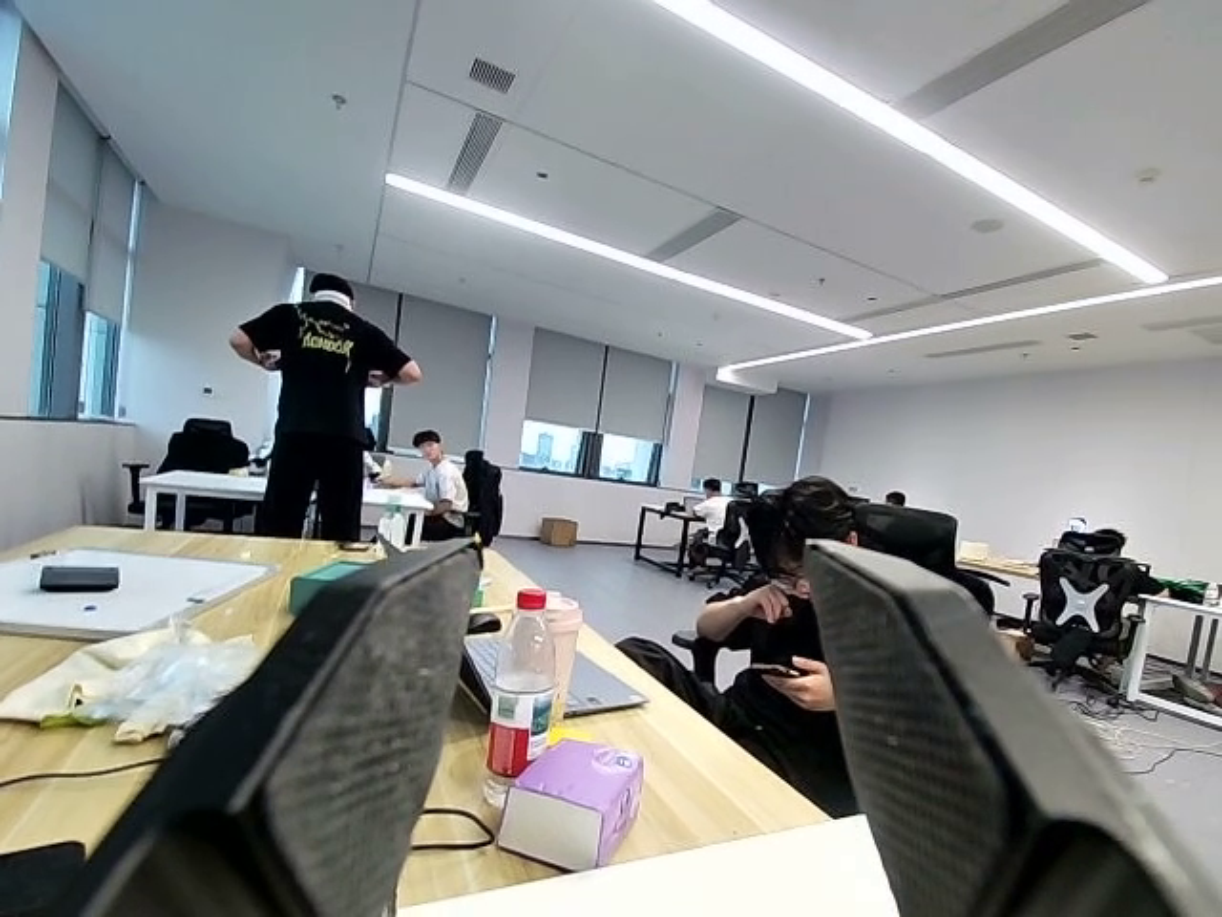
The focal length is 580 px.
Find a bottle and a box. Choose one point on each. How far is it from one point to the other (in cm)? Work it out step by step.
Bottle: pixel (524, 686), depth ≈ 54.8 cm
Box: pixel (575, 803), depth ≈ 46.9 cm
Difference in the image plane ≈ 8.8 cm
Depth difference = 54.8 - 46.9 = 7.9 cm
Distance = √(difference in the image plane² + depth difference²) = √(8.8² + 7.9²) = 11.8 cm
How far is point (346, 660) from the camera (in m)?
0.061
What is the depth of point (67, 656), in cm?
64.9
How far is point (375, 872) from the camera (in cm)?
6.7
